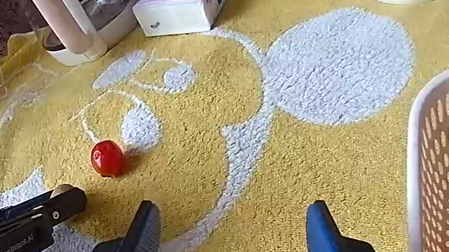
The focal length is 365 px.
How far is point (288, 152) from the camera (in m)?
0.250
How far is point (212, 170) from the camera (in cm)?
25.9
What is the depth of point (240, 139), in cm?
27.3
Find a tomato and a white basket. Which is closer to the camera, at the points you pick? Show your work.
Tomato: pixel (107, 159), depth ~ 27.4 cm
White basket: pixel (429, 146), depth ~ 16.2 cm
Compare the depths: 16.2 < 27.4
Answer: white basket
